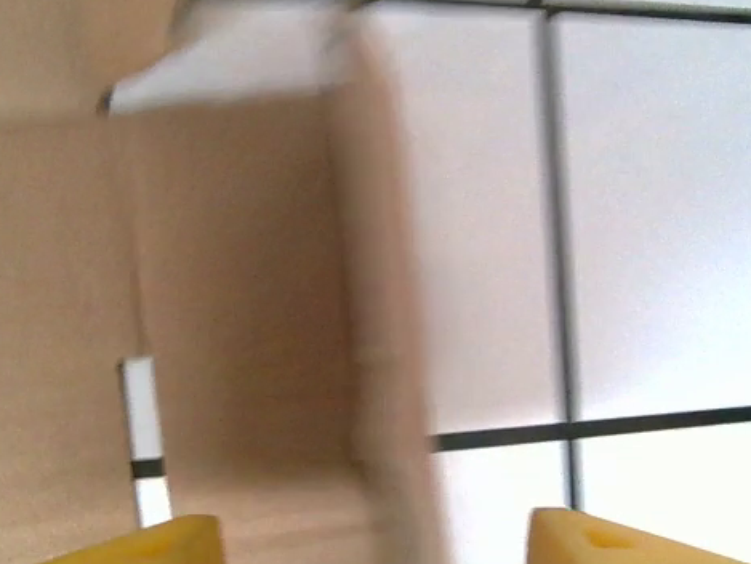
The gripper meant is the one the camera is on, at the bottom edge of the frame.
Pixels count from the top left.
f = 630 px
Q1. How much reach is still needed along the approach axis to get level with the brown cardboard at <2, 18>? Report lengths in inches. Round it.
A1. 3 inches

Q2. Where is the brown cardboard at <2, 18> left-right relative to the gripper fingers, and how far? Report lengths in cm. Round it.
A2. left: 7 centimeters

